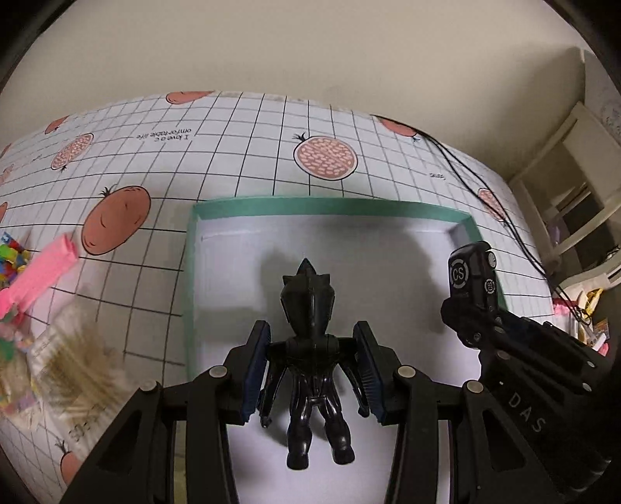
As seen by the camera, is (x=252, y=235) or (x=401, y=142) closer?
(x=252, y=235)

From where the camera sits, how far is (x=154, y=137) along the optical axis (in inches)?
7.29

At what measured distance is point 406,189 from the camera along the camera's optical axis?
0.728ft

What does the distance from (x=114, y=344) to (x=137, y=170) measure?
6.03 inches

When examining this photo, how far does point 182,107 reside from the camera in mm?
214

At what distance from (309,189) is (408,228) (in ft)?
0.301

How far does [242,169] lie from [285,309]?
0.447 ft

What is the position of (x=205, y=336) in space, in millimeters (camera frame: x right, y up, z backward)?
(-61, -40, -126)

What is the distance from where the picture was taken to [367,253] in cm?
17.2

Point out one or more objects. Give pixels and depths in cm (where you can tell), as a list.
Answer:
- car [470, 273]: 12.4 cm
- pink strip [39, 279]

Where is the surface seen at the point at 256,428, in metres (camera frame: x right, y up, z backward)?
(-0.030, -0.091, -0.110)

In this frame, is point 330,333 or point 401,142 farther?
point 401,142

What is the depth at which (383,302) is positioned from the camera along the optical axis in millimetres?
159

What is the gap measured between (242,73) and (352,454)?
41.4cm

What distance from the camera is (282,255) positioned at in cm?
15.7

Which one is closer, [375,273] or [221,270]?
[221,270]

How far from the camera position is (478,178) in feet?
0.942

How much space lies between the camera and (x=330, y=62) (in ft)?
0.823
